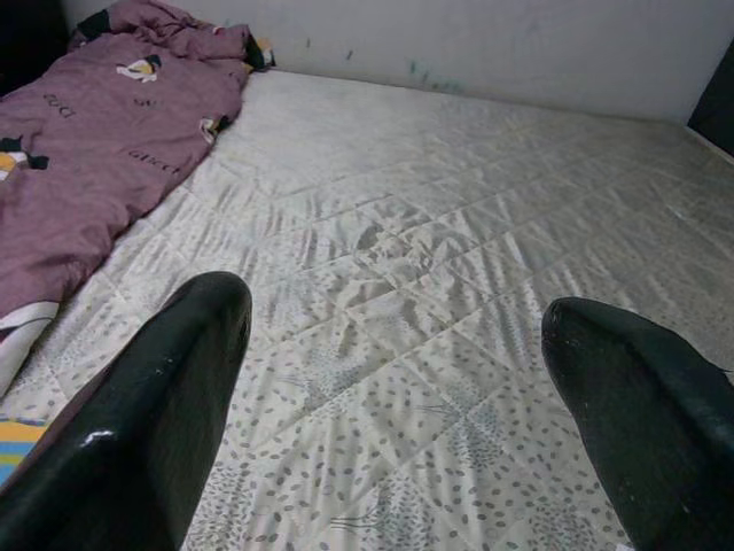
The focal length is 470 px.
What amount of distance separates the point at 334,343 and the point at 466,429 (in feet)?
0.560

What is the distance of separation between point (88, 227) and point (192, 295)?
0.621 meters

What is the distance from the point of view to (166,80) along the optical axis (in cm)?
102.1

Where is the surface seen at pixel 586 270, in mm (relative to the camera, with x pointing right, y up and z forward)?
(333, 9, 712)

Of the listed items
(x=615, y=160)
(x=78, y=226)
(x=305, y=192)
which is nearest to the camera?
(x=78, y=226)

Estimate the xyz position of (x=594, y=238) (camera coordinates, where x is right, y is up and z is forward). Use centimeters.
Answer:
(38.5, 6.4, 79.2)

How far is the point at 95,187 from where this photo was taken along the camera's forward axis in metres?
0.685

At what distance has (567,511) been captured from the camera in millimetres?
407

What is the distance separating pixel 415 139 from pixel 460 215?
31.1 centimetres

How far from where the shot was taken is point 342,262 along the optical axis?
65.3cm

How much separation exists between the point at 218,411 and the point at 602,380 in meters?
0.068

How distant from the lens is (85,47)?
111.0cm

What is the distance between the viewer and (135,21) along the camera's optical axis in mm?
1173

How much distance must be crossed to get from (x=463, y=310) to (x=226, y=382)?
0.534 meters

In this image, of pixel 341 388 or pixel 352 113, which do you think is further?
pixel 352 113

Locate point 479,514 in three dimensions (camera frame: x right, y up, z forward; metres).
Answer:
(0.094, -0.203, 0.396)

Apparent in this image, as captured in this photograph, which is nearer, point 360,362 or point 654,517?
point 654,517

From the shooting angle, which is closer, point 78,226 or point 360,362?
point 360,362

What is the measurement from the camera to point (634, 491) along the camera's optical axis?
7.2 centimetres

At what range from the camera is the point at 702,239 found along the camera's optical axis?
84.0 cm

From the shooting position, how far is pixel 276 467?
1.345 feet

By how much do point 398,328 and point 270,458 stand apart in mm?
216

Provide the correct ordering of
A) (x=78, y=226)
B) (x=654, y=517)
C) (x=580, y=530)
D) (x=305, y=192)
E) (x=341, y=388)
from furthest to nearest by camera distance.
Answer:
1. (x=305, y=192)
2. (x=78, y=226)
3. (x=341, y=388)
4. (x=580, y=530)
5. (x=654, y=517)
